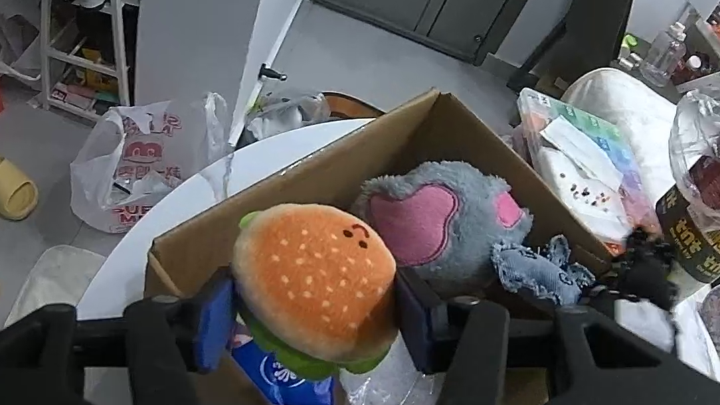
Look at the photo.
Q: Which way should the blue denim plush at (539, 268) slide to reach the nearer side edge of the photo, left or right?
a: right
b: left
A: a
Q: On a mirror-reversed display of this view, which side of the burger plush at (315, 281) would the blue denim plush at (539, 268) show up on, left or right?
a: left
b: right
A: a
Q: A shout from the camera bounces off each object. Which of the burger plush at (315, 281) or the blue denim plush at (539, 268) sends its echo back quicker?
a: the blue denim plush
b: the burger plush
A: b
